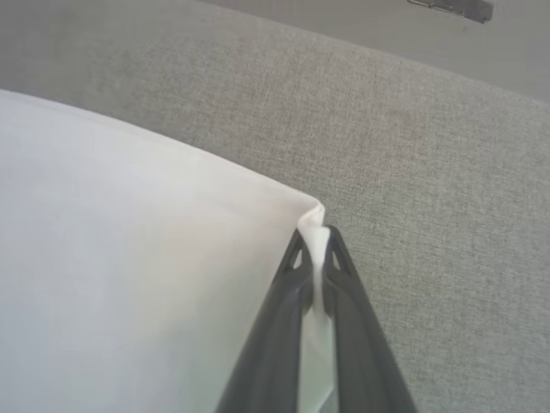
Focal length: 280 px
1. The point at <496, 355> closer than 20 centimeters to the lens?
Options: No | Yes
Yes
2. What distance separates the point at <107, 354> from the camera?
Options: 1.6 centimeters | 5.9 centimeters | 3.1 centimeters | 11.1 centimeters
11.1 centimeters
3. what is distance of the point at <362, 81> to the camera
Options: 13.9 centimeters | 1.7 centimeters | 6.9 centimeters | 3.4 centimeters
13.9 centimeters
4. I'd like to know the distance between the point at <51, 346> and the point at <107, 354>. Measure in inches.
0.9 inches.
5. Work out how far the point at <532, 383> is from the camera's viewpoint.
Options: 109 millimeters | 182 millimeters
109 millimeters
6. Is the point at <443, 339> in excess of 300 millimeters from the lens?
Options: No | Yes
No
